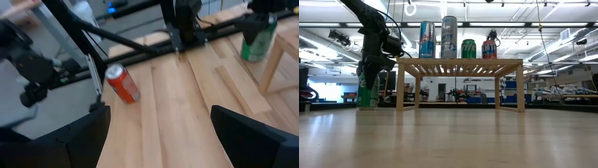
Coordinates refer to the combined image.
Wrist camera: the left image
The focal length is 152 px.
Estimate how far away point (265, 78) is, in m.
0.342
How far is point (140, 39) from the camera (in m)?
0.718
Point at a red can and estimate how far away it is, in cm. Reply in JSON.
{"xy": [122, 83], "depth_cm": 42.2}
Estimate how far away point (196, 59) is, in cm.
52.5
